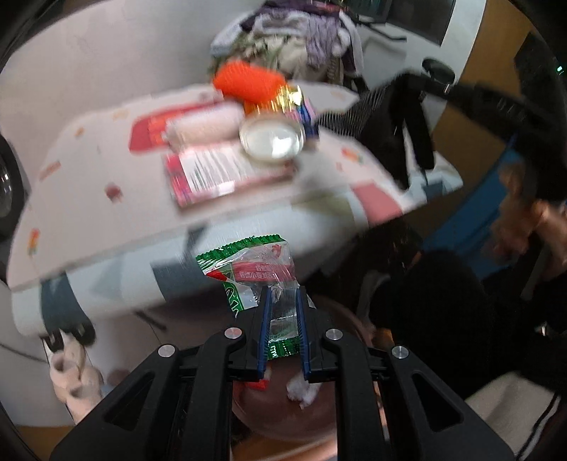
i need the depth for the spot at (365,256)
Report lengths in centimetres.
88 centimetres

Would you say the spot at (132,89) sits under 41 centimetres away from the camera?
No

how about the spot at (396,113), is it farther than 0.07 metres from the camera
Yes

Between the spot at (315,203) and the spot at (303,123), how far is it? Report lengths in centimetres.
14 centimetres

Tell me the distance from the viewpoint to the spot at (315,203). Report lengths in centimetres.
28 centimetres

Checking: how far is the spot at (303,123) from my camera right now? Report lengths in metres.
0.31 metres

